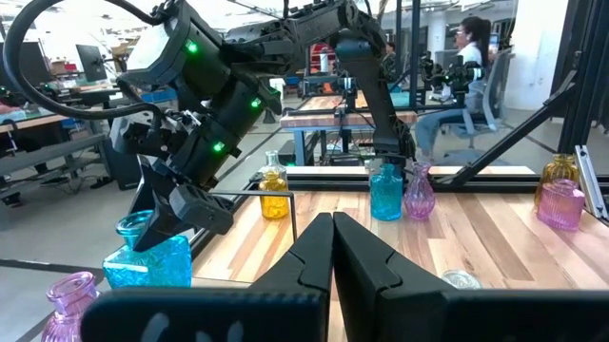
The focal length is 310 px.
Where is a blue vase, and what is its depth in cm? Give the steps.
Pixel: (385, 180)
Edges: (386, 163), (386, 219)
Apparent size = 219 - 163 = 56 px
Physical size ~ 11.5 cm
Distance from the camera = focal length * physical size / apparent size = 310 * 11.5 / 56 = 63.7 cm
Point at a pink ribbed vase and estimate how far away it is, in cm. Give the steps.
Pixel: (563, 199)
Edges: (556, 228), (567, 179)
Apparent size = sqrt((567 - 556)**2 + (228 - 179)**2) = 50 px
Physical size ~ 9.2 cm
Distance from the camera = focal length * physical size / apparent size = 310 * 9.2 / 50 = 57.0 cm
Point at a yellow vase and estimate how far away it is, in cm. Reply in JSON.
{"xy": [561, 169], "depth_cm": 57.9}
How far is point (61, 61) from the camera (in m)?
4.259
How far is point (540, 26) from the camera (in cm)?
390.7
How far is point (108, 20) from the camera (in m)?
4.612
